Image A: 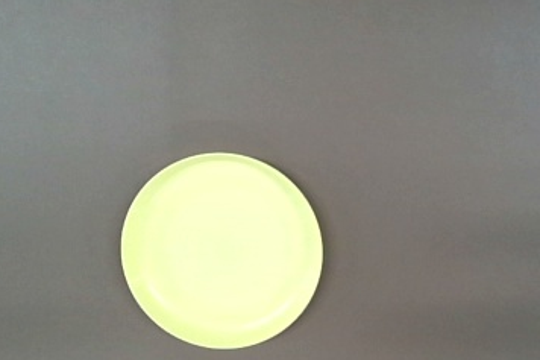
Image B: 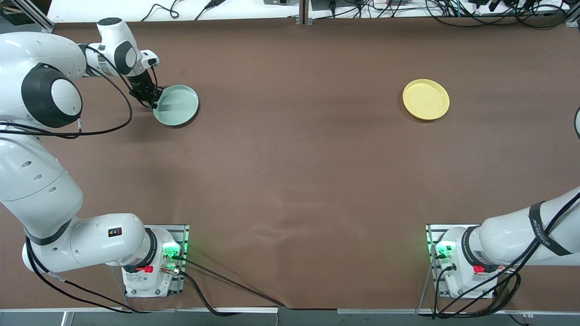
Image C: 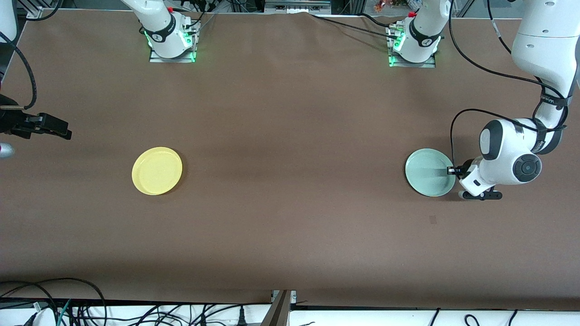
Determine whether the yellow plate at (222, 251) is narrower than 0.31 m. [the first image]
Yes
